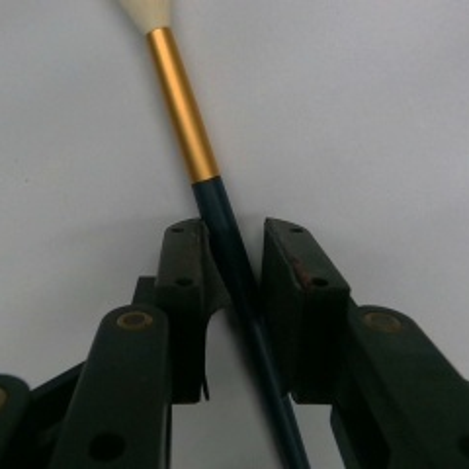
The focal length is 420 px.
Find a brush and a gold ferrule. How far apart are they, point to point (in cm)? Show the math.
Brush: at (210, 180), depth ≈ 10.1 cm
Gold ferrule: at (186, 122), depth ≈ 10.0 cm
Gap across the image ≈ 1.5 cm
Depth gap = 10.1 - 10.0 = 0.1 cm
Total distance = √(gap across the image² + depth gap²) = √(1.5² + 0.1²) = 1.5 cm
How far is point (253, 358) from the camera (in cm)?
9.9
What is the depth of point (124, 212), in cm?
10.6
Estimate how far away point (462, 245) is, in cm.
10.6
